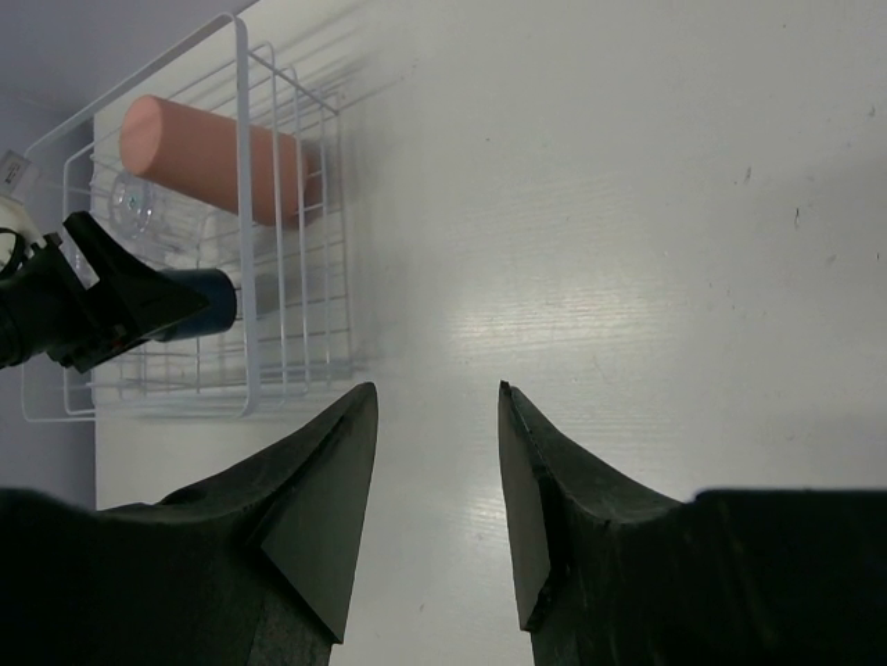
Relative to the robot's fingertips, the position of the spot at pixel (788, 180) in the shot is higher.
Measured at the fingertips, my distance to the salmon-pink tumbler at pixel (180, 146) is 354 millimeters.
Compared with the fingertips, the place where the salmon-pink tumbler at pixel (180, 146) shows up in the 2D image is higher.
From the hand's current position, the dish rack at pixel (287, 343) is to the left.
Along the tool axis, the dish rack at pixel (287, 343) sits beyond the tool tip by 246 millimeters.
